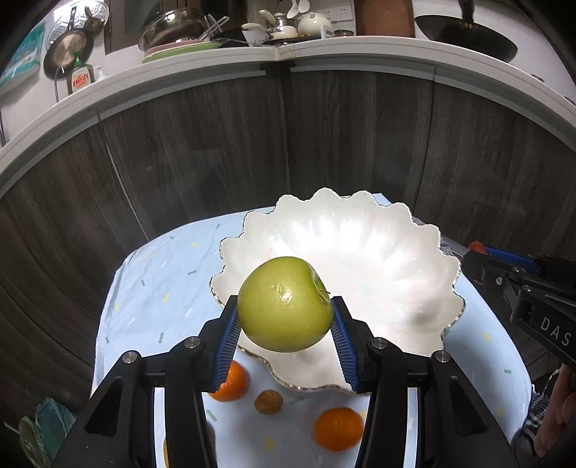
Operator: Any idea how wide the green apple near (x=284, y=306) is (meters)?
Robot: 0.042m.
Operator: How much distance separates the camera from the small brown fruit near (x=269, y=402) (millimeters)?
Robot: 165mm.
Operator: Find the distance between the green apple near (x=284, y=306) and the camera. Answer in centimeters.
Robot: 8.7cm.
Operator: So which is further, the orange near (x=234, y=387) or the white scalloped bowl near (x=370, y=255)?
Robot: The white scalloped bowl.
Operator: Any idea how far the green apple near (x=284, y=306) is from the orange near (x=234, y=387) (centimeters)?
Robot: 14.6cm.
